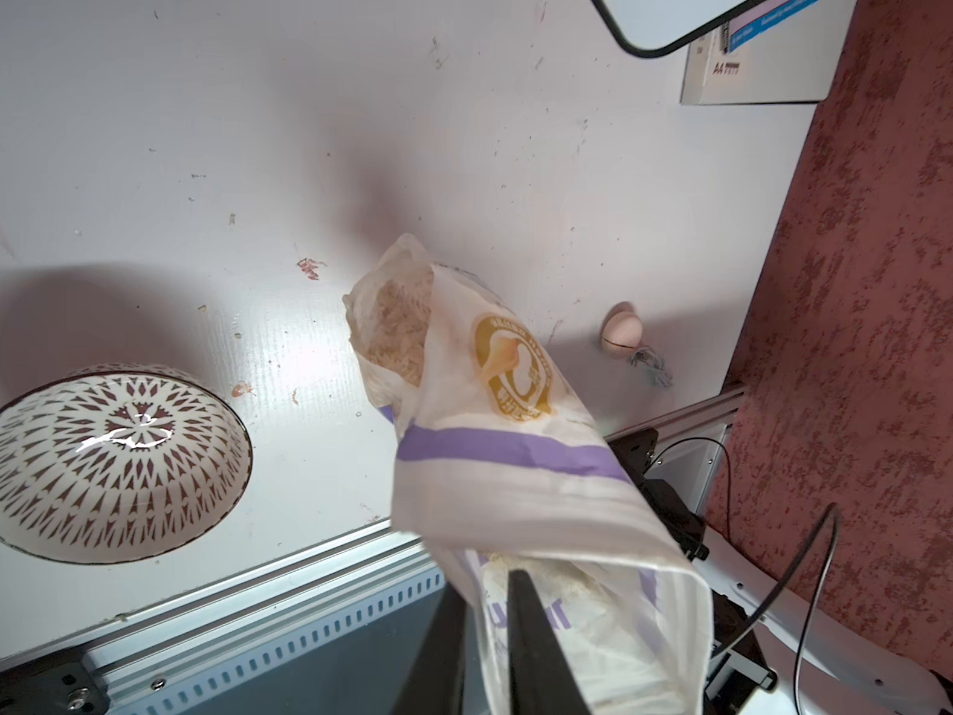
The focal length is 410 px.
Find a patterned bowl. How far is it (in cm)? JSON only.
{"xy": [107, 466], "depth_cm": 24.5}
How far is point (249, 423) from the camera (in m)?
0.296
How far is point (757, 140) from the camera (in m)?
0.447
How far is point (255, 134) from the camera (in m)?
0.232
